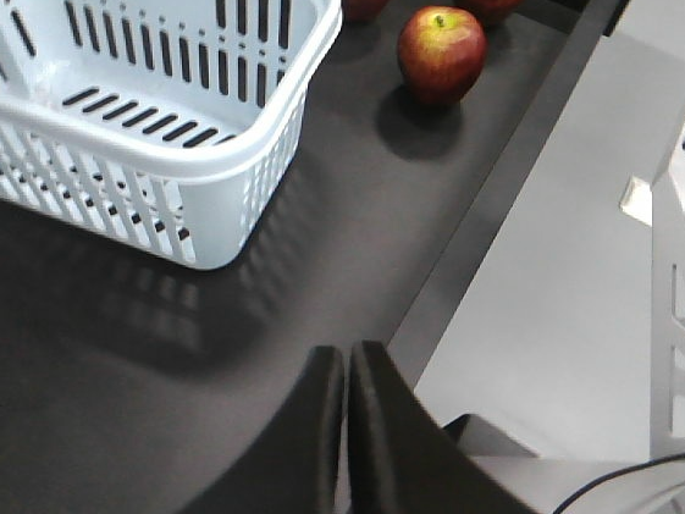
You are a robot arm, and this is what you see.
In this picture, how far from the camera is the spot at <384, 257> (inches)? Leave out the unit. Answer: 18.0
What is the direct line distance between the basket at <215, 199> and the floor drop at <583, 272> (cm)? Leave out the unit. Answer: 90.7
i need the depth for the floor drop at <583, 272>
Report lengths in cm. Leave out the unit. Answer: 109.2
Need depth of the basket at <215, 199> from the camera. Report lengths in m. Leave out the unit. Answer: 0.344
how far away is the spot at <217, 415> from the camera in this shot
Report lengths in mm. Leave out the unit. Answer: 382
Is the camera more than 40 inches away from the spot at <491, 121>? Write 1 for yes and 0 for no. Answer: 0
